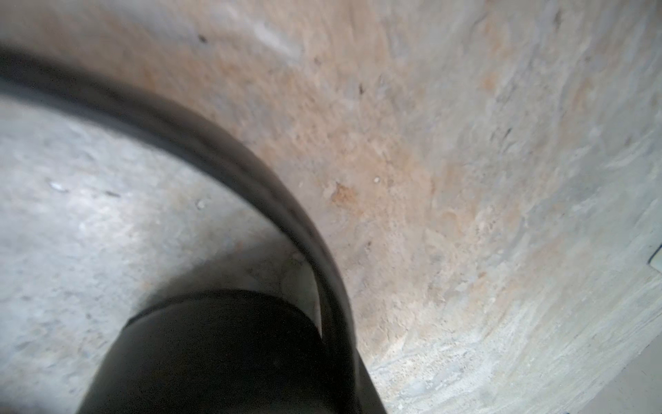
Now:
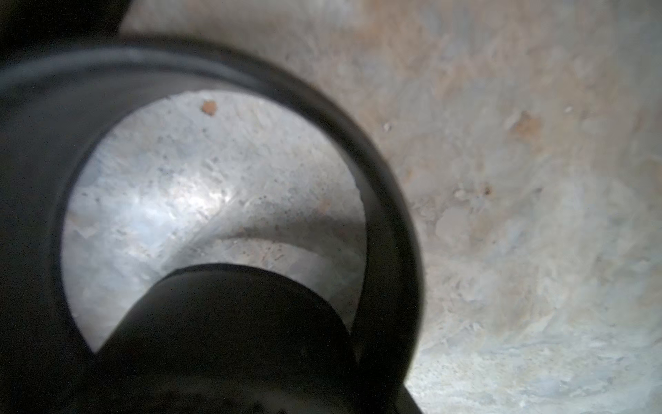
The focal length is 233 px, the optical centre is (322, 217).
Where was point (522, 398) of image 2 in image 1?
[400, 402]
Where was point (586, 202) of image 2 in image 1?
[410, 247]
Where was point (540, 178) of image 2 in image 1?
[367, 234]
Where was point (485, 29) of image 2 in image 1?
[283, 117]
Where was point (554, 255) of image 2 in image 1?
[395, 290]
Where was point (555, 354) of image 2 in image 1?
[416, 363]
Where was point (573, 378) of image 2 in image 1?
[435, 376]
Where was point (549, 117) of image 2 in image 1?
[362, 186]
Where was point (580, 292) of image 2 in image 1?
[423, 313]
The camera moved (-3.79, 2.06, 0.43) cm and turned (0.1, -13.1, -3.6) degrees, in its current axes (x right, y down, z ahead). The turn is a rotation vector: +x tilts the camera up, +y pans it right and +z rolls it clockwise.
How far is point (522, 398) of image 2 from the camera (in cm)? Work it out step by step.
In image 1: (400, 402)
Lens distortion: small, but non-square pixels can throw off triangulation
Depth by eye ≈ 13.0 cm
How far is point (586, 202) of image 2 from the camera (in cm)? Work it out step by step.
In image 1: (410, 247)
Lens distortion: small
Without the rotation = (410, 247) rotated by (-0.1, 13.1, 3.6) degrees = (475, 259)
Shift in x = 475 − 586 = -111 px
Pixels from centre = 475 − 322 = 153 px
Depth = (focal length × move right − pixels from centre × move ahead) / shift = (233 × (-3.79) − 153 × 0.43) / (-111) = (-883.07 − 65.79) / (-111) = -948.86 / (-111) = 8.5 cm
